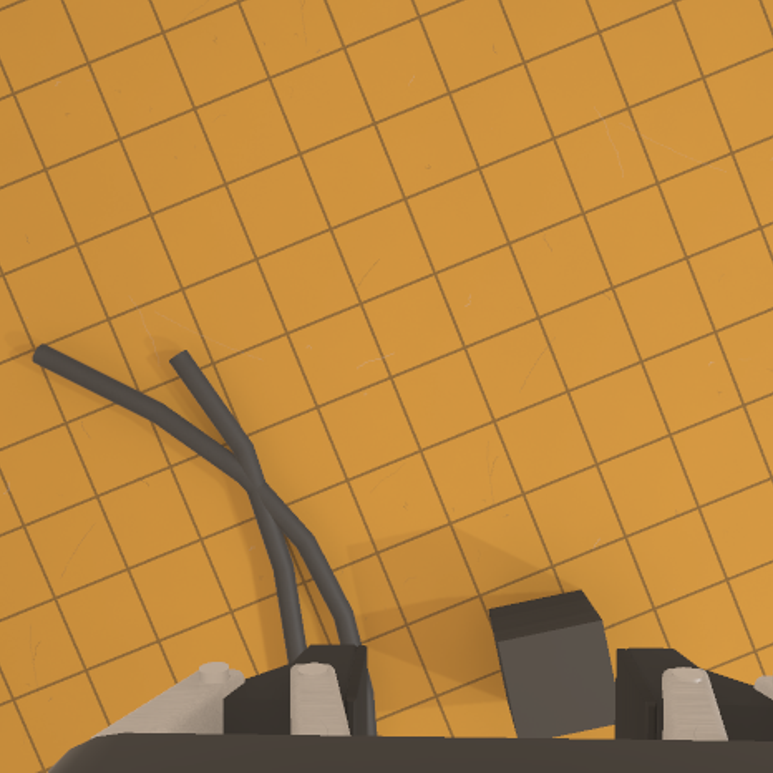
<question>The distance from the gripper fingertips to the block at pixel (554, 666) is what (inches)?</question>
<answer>about 3.9 inches</answer>
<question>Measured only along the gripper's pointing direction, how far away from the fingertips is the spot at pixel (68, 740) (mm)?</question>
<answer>about 115 millimeters</answer>
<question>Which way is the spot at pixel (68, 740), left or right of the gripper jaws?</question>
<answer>left</answer>
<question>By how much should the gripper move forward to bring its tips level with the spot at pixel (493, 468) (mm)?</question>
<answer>about 121 millimeters</answer>
